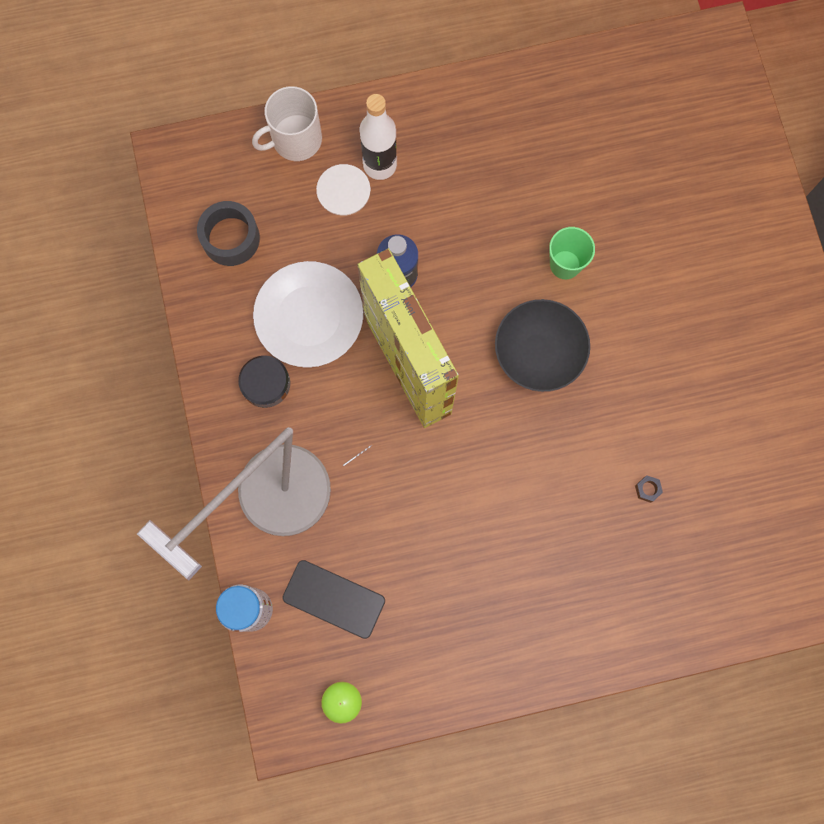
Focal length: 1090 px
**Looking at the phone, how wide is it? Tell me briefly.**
The phone: about 7 cm.

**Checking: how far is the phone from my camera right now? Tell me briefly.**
Around 179 cm.

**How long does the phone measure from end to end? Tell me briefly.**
Somewhere around 16 cm.

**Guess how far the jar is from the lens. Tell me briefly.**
Maybe 164 cm.

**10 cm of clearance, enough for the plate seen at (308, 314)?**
No.

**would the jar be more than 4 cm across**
Yes.

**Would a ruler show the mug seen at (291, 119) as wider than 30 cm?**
No.

